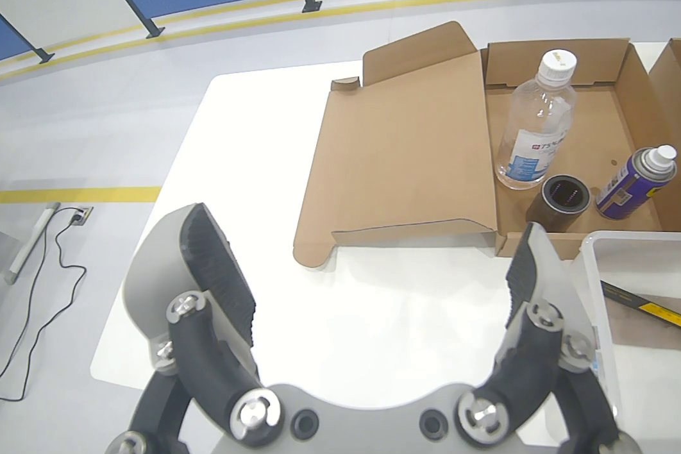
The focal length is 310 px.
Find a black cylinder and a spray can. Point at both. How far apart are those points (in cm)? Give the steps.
Black cylinder: pixel (565, 202), depth: about 34.3 cm
Spray can: pixel (633, 179), depth: about 31.3 cm
Difference in the image plane: about 6.3 cm
Depth difference = 34.3 - 31.3 = 3.0 cm
Straight-line distance = sqrt(difference in the image plane^2 + depth difference^2) = sqrt(6.3^2 + 3.0^2) = 7.0 cm
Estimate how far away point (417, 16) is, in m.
2.01
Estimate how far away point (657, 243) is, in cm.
28.4
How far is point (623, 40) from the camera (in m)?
0.42
